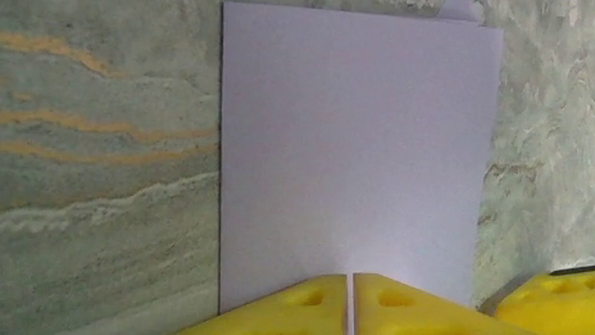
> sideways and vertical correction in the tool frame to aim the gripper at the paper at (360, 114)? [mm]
It's 3 mm right and 28 mm up in the gripper's frame.
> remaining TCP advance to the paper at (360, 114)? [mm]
Close to 21 mm.
